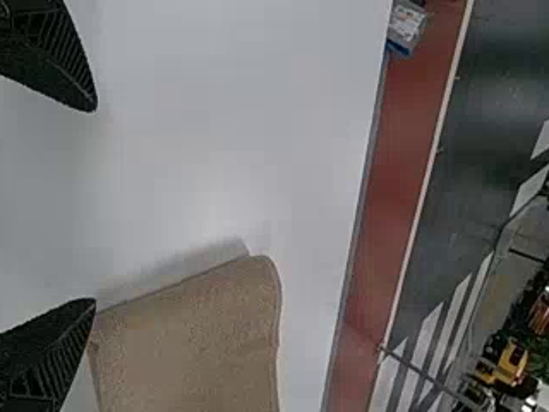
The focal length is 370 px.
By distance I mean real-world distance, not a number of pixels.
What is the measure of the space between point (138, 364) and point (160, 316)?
0.144 feet

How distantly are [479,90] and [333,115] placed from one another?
328.0cm

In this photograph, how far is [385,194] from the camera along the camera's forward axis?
8.212ft

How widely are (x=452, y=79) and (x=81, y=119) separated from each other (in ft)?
9.547

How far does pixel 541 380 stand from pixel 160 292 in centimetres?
1047.4

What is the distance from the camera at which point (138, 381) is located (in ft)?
0.972

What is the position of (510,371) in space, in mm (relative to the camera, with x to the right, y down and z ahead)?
(4334, 3062, 7196)

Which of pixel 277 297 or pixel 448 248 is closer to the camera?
pixel 277 297

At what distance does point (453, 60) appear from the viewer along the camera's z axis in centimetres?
259.6

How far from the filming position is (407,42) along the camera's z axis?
1809mm

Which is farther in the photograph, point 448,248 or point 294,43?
point 448,248

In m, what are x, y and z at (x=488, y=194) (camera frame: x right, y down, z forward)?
(2.461, -0.130, 4.497)

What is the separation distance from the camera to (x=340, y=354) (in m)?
2.857

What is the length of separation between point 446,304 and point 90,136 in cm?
528.0

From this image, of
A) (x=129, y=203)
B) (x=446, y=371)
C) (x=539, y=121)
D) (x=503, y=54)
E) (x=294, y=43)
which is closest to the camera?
(x=129, y=203)

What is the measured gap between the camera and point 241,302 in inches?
13.83

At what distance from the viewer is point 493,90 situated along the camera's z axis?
3395 millimetres

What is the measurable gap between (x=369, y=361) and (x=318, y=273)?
326.7 cm

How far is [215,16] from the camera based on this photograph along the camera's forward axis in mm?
258

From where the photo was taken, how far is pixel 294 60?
32.8 centimetres

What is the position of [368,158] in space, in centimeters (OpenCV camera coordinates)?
(53.1, -27.1, 218.5)

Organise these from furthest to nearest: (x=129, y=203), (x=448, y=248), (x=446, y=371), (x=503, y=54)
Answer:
(x=446, y=371)
(x=448, y=248)
(x=503, y=54)
(x=129, y=203)

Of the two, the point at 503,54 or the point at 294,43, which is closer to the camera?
the point at 294,43
